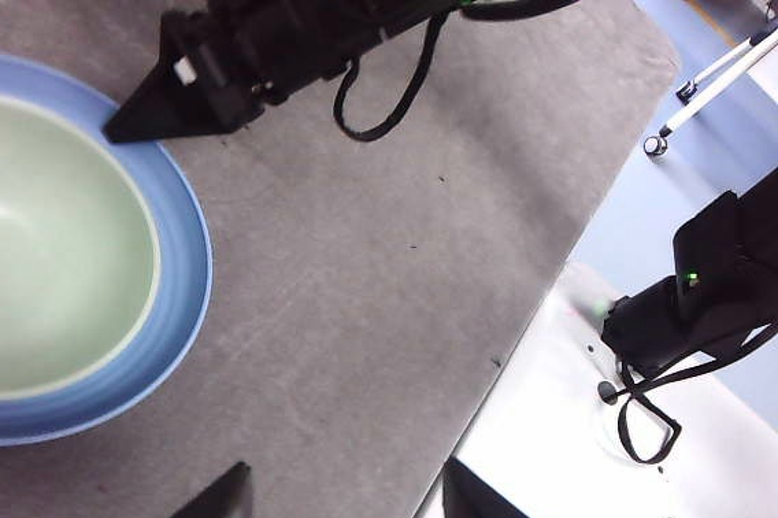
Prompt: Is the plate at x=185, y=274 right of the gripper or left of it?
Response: left

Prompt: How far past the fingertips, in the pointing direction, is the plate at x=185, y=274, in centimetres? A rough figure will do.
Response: 21

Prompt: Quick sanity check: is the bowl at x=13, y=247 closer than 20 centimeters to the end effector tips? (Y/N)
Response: N.

